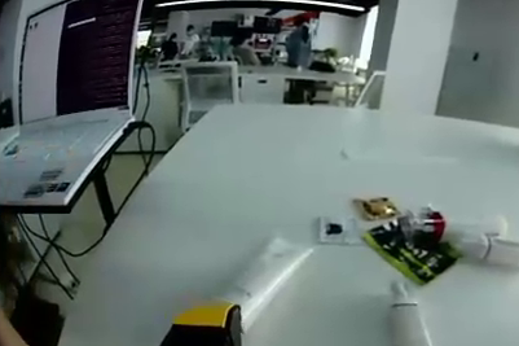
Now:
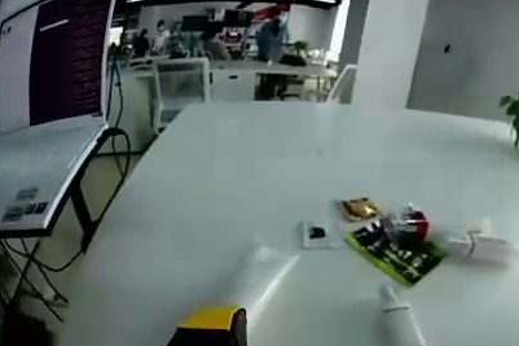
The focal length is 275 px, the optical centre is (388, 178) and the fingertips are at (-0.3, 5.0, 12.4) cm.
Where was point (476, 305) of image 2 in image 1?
[489, 306]
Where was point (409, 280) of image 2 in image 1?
[423, 279]
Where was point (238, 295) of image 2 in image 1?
[248, 285]
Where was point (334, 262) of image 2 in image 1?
[349, 258]
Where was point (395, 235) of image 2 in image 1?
[411, 234]
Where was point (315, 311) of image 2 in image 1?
[324, 305]
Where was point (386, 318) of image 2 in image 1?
[393, 313]
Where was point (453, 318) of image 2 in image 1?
[464, 318]
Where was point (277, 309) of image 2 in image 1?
[286, 301]
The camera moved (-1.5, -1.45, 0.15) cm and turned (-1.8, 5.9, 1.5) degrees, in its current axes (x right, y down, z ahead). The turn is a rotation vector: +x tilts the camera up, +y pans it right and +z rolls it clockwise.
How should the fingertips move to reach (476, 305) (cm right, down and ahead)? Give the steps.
Match in image 1: (489, 306)
Lens distortion: too large to triangulate
Depth ~ 30.6 cm
Right of the camera ~ 11.1 cm
Down from the camera ~ 15.8 cm
From the fingertips = (right, down, depth) - fingertips = (11.1, 15.8, 30.6) - (-0.3, 5.0, 12.4) = (11.4, 10.8, 18.2) cm
Between the fingers? no
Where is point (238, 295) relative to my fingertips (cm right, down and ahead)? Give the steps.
Match in image 1: (248, 285)
Lens distortion: too large to triangulate
Depth ~ 24.7 cm
Right of the camera ~ -16.2 cm
Down from the camera ~ 12.7 cm
From the fingertips = (right, down, depth) - fingertips = (-16.2, 12.7, 24.7) - (-0.3, 5.0, 12.4) = (-15.9, 7.7, 12.3) cm
Between the fingers? no
